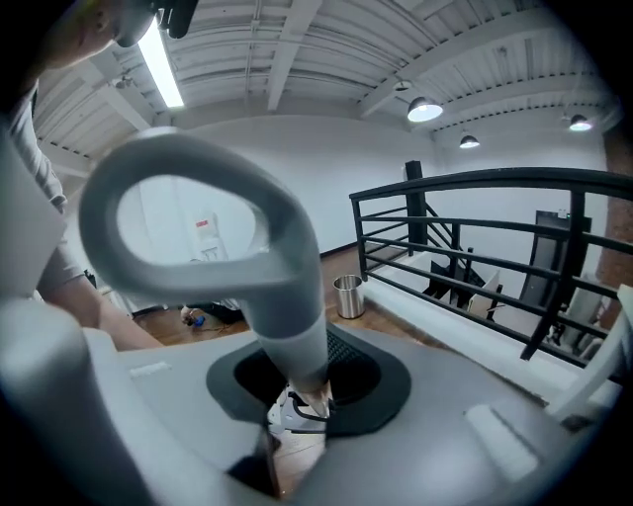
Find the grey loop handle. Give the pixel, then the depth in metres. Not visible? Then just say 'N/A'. x=198, y=213, 1.80 meters
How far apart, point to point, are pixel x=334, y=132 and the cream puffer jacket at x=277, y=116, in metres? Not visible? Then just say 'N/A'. N/A
